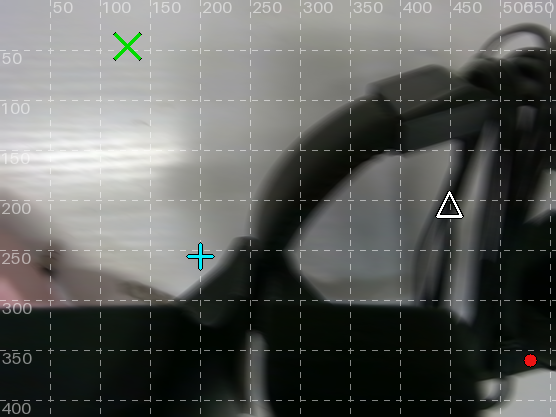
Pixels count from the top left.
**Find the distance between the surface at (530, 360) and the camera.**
166 millimeters.

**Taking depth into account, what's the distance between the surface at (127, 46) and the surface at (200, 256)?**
110 millimeters.

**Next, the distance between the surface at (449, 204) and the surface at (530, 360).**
103 millimeters.

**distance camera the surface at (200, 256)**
189 millimeters.

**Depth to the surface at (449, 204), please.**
130 millimeters.

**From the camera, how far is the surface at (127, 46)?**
157 millimeters.

